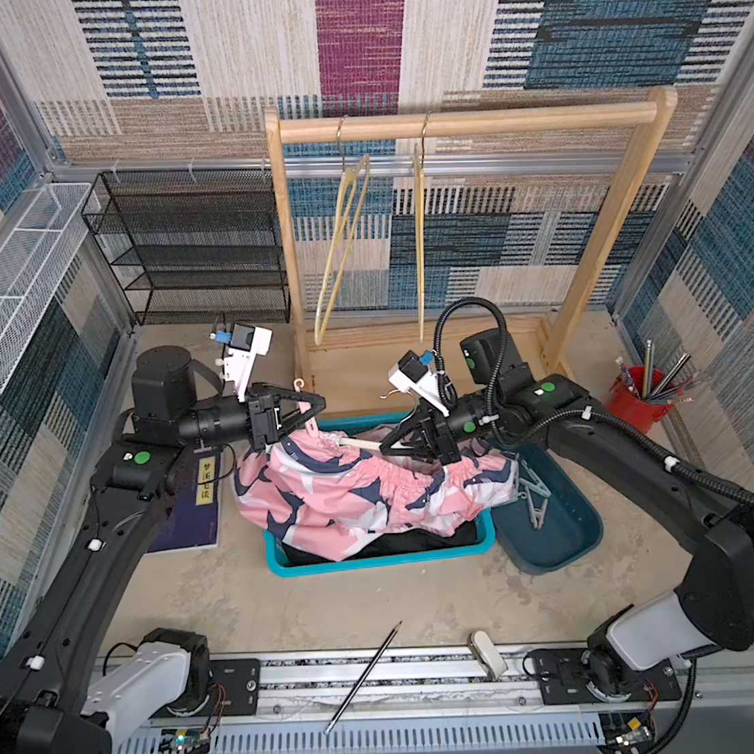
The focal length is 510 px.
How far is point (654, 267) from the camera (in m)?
1.135
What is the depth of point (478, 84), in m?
0.860
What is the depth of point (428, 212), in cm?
107.2
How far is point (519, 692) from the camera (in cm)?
74.9
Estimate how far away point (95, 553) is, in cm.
45.7
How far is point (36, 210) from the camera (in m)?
0.881
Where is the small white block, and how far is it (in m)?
(488, 657), 0.754 m
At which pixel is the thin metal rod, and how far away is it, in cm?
(388, 641), 79.0 cm
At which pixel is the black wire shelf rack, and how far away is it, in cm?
(185, 246), 111.6 cm
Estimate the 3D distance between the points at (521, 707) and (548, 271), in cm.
86.9
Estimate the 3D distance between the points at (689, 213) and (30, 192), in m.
1.230
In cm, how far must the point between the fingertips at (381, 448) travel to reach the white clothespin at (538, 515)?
36.2
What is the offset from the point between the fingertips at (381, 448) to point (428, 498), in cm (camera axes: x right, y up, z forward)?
6.5, -6.9, -0.3
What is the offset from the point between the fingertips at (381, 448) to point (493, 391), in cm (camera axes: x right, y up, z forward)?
13.1, 8.6, -9.7
